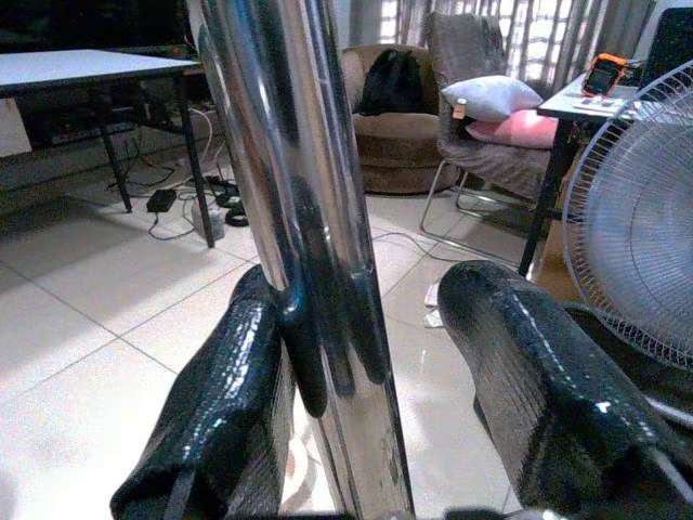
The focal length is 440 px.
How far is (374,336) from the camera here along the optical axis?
8.9 centimetres

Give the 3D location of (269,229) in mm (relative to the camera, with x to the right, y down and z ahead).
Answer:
(-14, -5, 77)

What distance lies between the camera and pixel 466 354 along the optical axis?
0.098 m

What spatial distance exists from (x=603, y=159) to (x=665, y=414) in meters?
0.394

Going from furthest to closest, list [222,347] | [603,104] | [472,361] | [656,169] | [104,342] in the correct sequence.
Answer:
[104,342] → [603,104] → [656,169] → [472,361] → [222,347]

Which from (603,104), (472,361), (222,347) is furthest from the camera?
(603,104)

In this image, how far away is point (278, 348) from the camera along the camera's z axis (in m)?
0.077

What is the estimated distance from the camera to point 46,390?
3.572ft

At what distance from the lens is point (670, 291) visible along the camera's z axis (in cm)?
64.9

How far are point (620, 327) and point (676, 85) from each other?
372 millimetres

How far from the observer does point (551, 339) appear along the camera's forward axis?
6.4cm

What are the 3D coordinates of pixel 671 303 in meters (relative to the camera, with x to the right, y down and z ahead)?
(0.486, 0.071, 0.653)

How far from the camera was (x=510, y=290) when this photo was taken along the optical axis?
0.077 metres

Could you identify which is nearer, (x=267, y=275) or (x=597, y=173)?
(x=267, y=275)

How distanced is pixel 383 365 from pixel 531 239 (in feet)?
3.404

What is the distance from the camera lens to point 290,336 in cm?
8.3

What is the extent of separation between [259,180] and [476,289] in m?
0.046

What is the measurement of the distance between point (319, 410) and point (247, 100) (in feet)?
0.215

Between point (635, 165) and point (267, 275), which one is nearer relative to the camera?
point (267, 275)

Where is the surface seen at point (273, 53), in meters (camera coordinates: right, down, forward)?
(-0.011, -0.031, 0.067)

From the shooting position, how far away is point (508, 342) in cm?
7.0

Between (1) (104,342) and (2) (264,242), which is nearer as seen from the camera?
(2) (264,242)

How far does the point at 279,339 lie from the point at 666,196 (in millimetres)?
741
